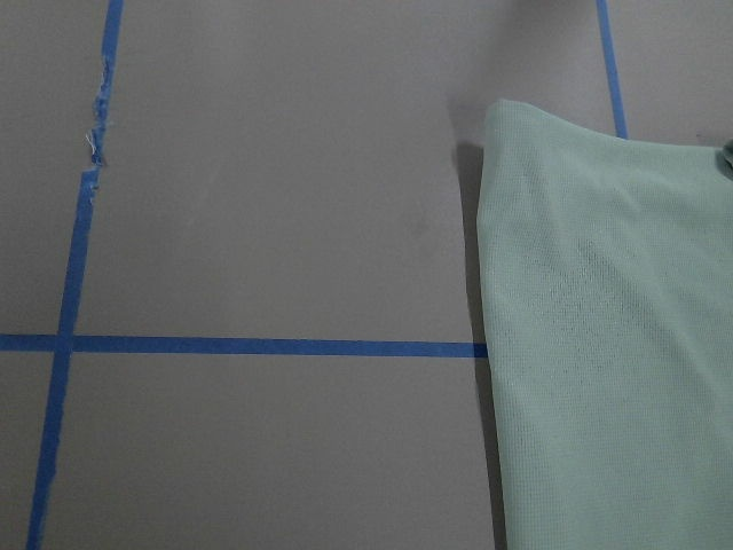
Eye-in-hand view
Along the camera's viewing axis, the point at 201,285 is 34.0cm out.
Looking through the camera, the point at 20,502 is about 29.0cm away.
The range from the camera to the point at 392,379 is 34.5cm.
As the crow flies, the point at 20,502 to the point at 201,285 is 15.3cm.
